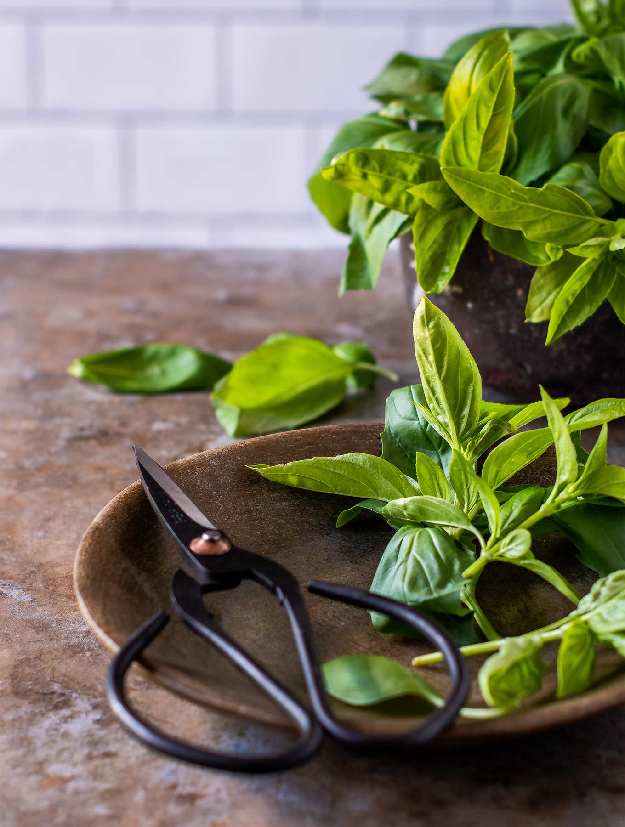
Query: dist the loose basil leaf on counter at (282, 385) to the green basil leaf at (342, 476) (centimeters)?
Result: It's about 20.2 cm.
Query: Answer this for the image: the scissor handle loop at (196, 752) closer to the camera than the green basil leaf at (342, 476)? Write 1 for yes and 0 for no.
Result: 1
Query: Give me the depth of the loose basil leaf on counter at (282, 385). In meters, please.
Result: The camera is 0.751 m from the loose basil leaf on counter at (282, 385).
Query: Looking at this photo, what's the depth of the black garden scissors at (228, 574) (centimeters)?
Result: 49.7 cm, roughly.
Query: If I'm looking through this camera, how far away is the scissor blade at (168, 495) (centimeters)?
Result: The depth is 54.4 cm.
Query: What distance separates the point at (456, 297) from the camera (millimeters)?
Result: Somewhere near 729 mm.
